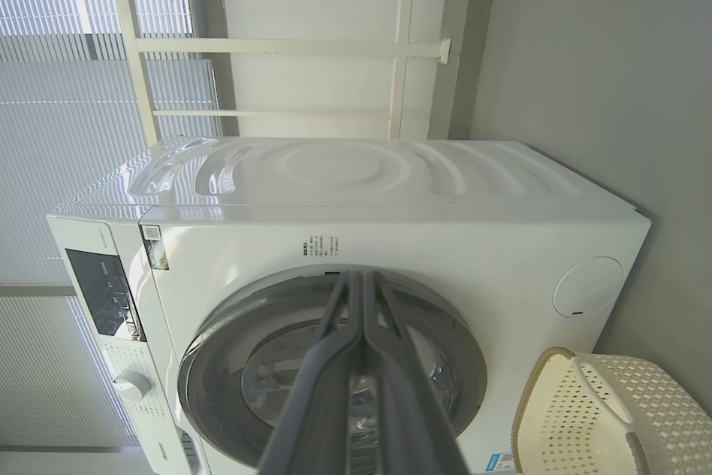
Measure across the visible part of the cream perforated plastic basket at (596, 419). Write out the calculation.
True span ≈ 26.6 cm
Edges: (515, 419), (710, 419)
Span in the image = 710 - 515 = 195 px
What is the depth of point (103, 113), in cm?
117.5
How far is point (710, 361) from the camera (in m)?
0.419
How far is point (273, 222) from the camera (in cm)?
44.8
